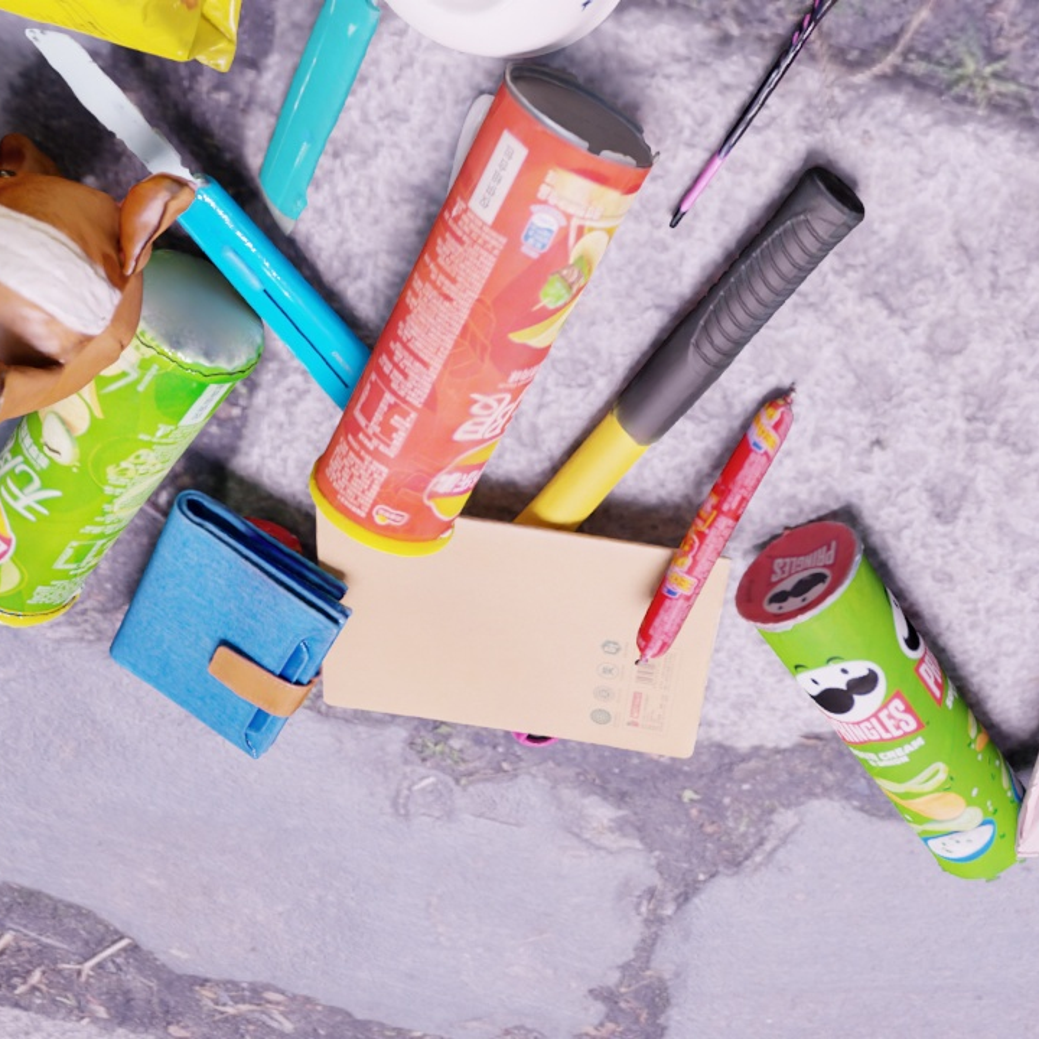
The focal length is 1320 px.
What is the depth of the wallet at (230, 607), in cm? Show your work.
Opposite edges: (146, 563), (318, 675)
Physical span parallel to the image plane ≈ 10.7 cm
Apparent span = √((318 - 146)² + (675 - 563)²) = 205 px
Distance = focal length · physical span / apparent span = 1320 · 10.7 / 205 = 68.9 cm
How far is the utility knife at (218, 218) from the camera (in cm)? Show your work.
Opposite edges: (43, 29), (355, 384)
Physical span parallel to the image plane ≈ 20.4 cm
Apparent span = √((355 - 43)² + (384 - 29)²) = 473 px
Distance = focal length · physical span / apparent span = 1320 · 20.4 / 473 = 56.9 cm
